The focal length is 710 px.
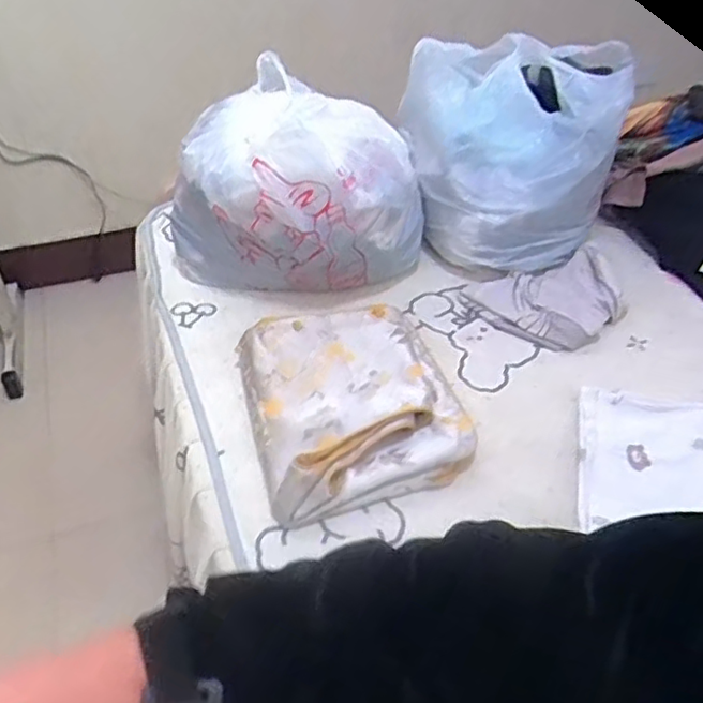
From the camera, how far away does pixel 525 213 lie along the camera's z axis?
1.01m

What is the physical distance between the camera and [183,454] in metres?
0.85

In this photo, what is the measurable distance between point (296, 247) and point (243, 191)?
0.10 meters

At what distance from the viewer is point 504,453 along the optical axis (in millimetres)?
804

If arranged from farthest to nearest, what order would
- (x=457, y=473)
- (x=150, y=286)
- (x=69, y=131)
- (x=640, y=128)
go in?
(x=69, y=131)
(x=640, y=128)
(x=150, y=286)
(x=457, y=473)

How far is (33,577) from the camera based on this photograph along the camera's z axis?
1359 millimetres

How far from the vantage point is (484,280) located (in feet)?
3.42

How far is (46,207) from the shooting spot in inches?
71.09

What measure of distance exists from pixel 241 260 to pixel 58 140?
892mm

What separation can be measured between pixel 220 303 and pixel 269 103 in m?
0.28

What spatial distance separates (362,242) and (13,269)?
1175mm

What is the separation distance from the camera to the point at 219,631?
12.62 inches

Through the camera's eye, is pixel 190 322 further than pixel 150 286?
No

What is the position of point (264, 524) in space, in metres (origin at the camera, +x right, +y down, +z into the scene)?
(-0.091, 0.180, 0.742)

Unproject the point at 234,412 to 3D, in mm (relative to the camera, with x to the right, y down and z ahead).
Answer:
(-141, 73, 855)

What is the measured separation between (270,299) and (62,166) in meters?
0.95

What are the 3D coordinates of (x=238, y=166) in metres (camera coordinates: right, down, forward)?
(-0.139, -0.227, 0.874)

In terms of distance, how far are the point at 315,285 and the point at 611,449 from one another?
452 mm

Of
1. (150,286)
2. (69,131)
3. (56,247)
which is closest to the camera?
(150,286)

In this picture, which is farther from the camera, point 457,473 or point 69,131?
point 69,131

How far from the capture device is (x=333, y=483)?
74.6 cm

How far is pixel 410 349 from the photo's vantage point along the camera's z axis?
889 millimetres

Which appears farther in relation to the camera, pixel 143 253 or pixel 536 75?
pixel 143 253
